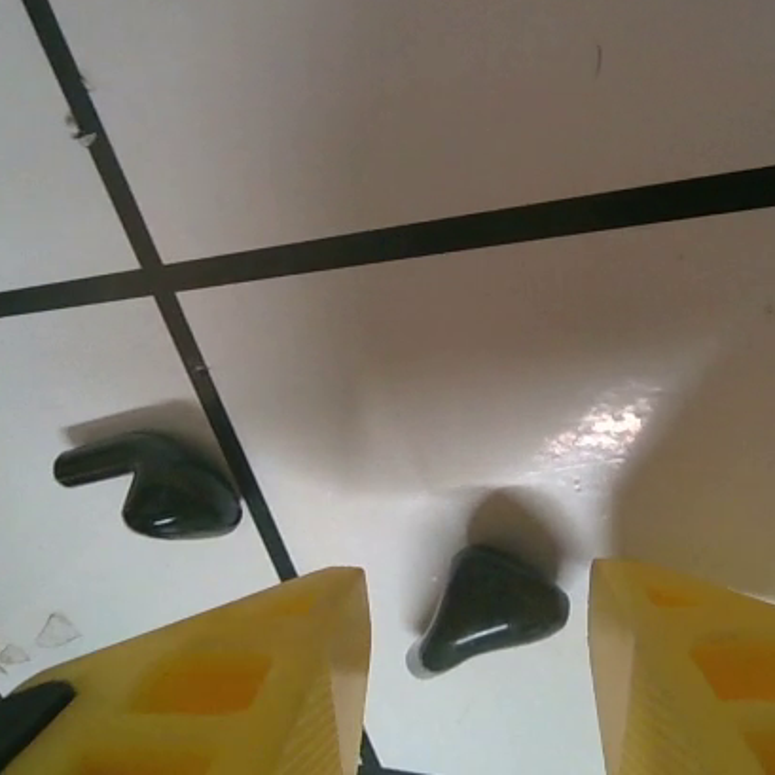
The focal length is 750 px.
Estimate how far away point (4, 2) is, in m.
0.088
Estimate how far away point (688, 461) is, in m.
0.087
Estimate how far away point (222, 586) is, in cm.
12.7
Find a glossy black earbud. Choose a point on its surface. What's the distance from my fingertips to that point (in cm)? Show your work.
Where the fingertips would meet: pixel (476, 604), depth ≈ 9.3 cm
Glossy black earbud: pixel (180, 499), depth ≈ 10.9 cm
Ahead = object depth − fingertip depth = 10.9 − 9.3 = 1.6 cm
Right of the fingertips ≈ -4.3 cm
Down from the fingertips ≈ -0.9 cm
Straight-line distance = √(ahead² + right² + down²) = √(1.6² + (-4.3)² + (-0.9)²) = 4.7 cm
